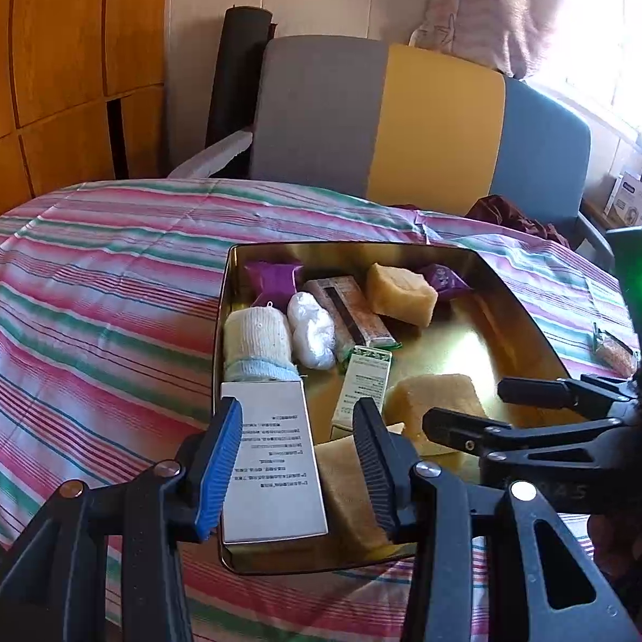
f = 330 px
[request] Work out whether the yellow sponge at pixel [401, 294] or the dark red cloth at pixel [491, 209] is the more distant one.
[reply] The dark red cloth
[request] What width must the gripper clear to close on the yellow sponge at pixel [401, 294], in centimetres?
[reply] Around 6.7 centimetres
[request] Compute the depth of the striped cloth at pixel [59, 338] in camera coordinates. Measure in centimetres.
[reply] Around 27.8 centimetres
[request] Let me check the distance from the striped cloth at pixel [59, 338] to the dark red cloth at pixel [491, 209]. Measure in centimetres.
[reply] Around 83.9 centimetres
